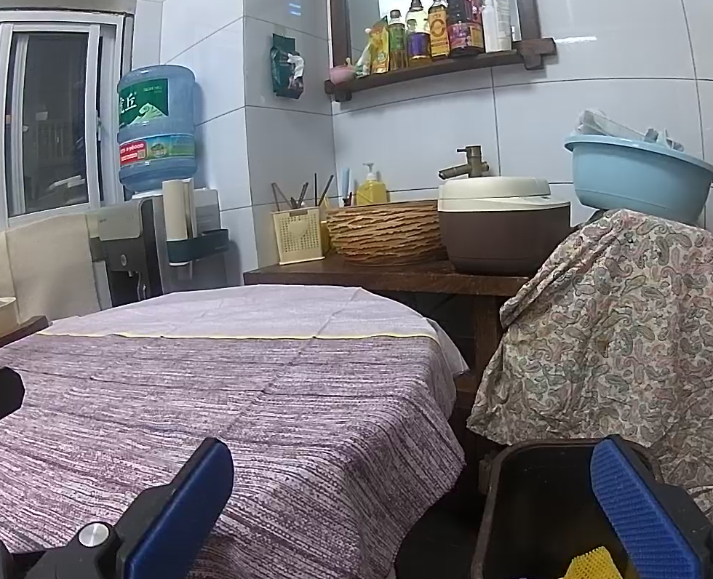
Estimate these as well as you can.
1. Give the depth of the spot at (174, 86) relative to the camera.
roughly 1190 millimeters
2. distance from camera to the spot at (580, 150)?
roughly 804 millimeters
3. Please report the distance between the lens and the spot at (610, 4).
roughly 909 millimeters
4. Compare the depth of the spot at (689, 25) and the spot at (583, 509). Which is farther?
the spot at (689, 25)
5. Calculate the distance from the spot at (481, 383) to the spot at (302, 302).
roughly 407 millimeters
